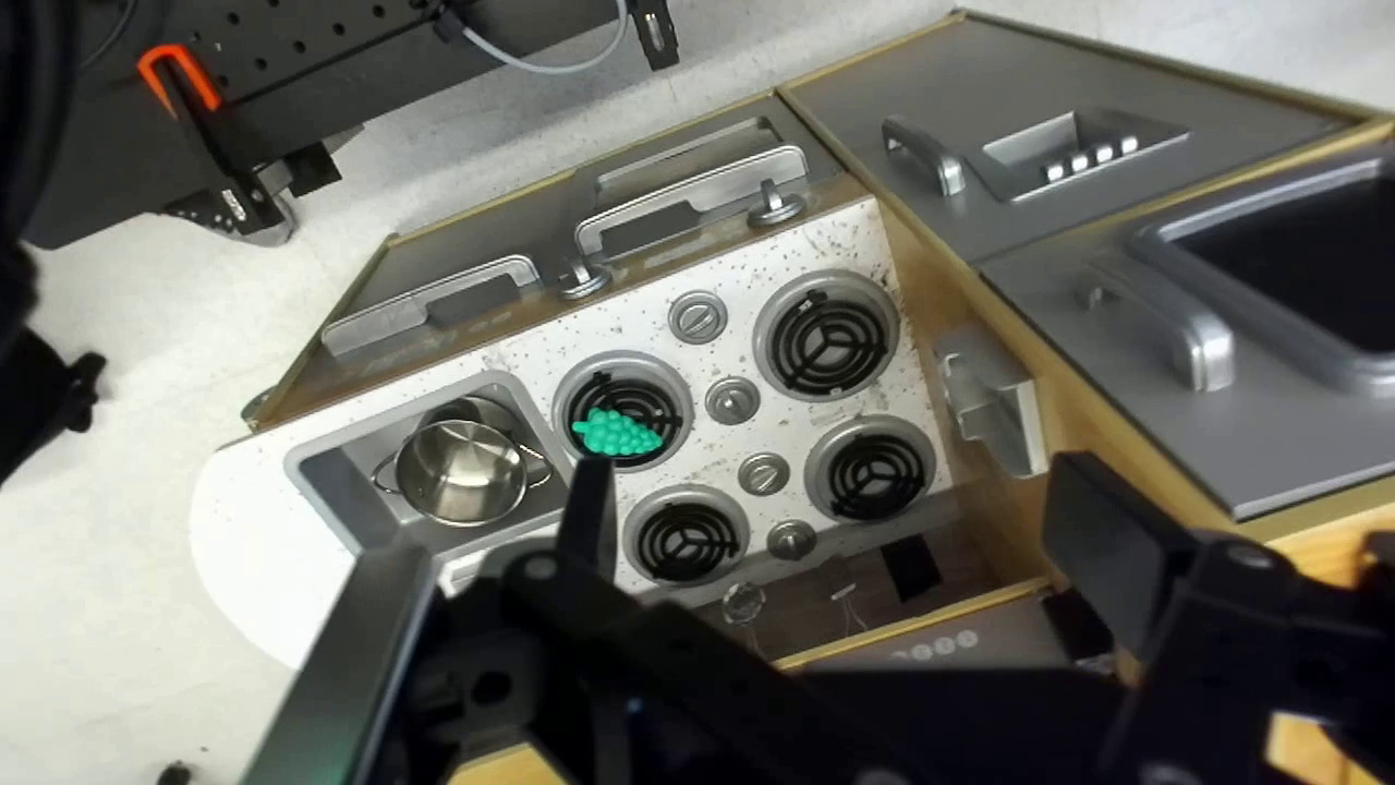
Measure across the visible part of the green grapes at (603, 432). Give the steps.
Physical span ≈ 8.5 cm
Edge pixels: (571, 426), (662, 443)
Span in the image = √((662 - 571)² + (443 - 426)²) = 93 px
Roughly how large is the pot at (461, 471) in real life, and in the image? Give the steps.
Physical span ≈ 12.8 cm
Edge pixels: (406, 440), (518, 505)
Span in the image = √((518 - 406)² + (505 - 440)²) = 129 px
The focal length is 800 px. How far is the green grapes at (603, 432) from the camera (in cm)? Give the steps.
Depth = focal length · physical span / span in the image = 800 · 8.5 / 93 = 73.1 cm
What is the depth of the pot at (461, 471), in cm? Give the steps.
Depth = focal length · physical span / span in the image = 800 · 12.8 / 129 = 79.4 cm
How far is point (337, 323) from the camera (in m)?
0.85
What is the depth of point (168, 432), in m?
1.36
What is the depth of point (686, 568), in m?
0.84
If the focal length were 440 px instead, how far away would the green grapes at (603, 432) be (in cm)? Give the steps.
Depth = focal length · physical span / span in the image = 440 · 8.5 / 93 = 40.2 cm
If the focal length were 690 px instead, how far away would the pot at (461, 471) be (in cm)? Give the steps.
Depth = focal length · physical span / span in the image = 690 · 12.8 / 129 = 68.5 cm
